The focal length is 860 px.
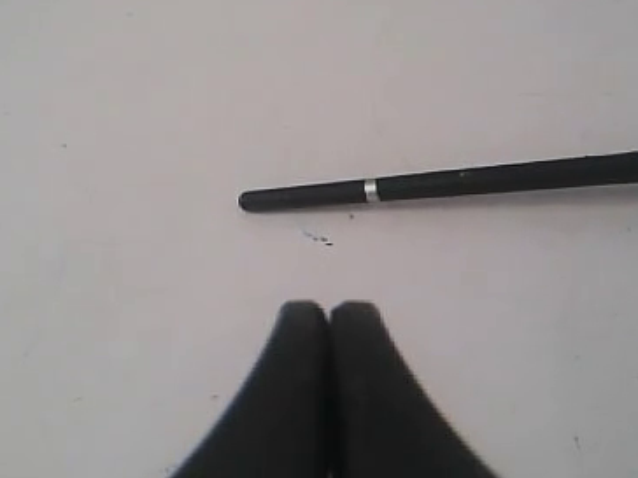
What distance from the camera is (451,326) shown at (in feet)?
0.97

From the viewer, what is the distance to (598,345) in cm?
28.3

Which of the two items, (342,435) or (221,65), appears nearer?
(342,435)

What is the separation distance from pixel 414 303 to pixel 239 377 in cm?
6.5

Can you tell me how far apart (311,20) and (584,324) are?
0.733ft

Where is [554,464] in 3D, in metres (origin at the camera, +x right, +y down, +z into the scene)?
(0.068, 0.064, 0.260)

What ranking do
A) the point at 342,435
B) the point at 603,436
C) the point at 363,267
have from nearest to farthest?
the point at 342,435
the point at 603,436
the point at 363,267

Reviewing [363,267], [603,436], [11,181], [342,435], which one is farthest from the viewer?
[11,181]

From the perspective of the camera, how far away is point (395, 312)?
30.5 cm

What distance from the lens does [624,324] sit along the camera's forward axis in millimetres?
287

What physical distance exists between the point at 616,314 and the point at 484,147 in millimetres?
92

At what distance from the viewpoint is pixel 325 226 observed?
33.8 centimetres

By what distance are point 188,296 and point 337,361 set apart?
23.3cm

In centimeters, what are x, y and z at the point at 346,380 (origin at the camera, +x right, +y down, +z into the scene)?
(0.3, 1.5, 9.6)

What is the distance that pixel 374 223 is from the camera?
0.34 meters

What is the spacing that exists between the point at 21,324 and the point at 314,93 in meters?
0.16

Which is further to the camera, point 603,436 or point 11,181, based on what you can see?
point 11,181

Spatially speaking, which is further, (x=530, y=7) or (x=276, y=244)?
(x=530, y=7)

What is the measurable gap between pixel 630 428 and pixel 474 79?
0.17 metres

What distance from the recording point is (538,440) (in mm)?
265

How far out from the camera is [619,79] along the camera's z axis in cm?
36.5

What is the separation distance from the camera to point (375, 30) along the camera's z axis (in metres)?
0.42

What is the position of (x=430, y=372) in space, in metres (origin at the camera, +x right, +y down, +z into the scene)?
(0.036, 0.043, 0.287)
